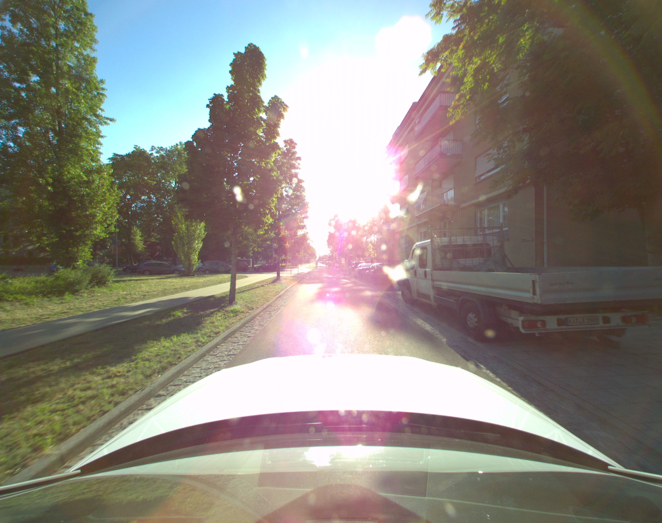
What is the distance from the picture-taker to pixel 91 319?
6071 mm

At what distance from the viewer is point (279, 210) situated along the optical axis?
1630cm

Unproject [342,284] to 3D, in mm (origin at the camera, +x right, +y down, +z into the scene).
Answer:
(415, 1559, 15713)

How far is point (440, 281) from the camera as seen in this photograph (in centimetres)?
615

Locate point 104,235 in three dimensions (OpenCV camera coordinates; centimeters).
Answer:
(-1617, -173, 1732)

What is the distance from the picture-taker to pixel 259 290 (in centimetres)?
1263

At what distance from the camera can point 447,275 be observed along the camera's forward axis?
5.63 m

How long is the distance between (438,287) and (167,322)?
265 inches

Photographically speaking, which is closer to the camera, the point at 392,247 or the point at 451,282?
the point at 451,282

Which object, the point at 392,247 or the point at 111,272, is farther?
the point at 392,247

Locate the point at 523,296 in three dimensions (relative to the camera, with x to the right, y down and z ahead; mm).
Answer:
(2698, 516, 3563)

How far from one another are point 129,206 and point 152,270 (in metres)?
15.7

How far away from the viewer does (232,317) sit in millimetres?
6626

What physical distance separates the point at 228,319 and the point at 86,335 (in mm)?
2619

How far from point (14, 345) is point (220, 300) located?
5.00m

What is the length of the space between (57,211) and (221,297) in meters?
14.2

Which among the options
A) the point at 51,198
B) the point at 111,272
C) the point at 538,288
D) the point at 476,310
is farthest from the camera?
the point at 51,198

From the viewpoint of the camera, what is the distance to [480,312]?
4.62 m

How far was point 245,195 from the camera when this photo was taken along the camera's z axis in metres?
7.05

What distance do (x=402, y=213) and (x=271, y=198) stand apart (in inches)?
734

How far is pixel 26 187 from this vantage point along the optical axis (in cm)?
1264

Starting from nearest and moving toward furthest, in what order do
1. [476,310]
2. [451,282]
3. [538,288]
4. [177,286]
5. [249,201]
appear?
[538,288] < [476,310] < [451,282] < [249,201] < [177,286]
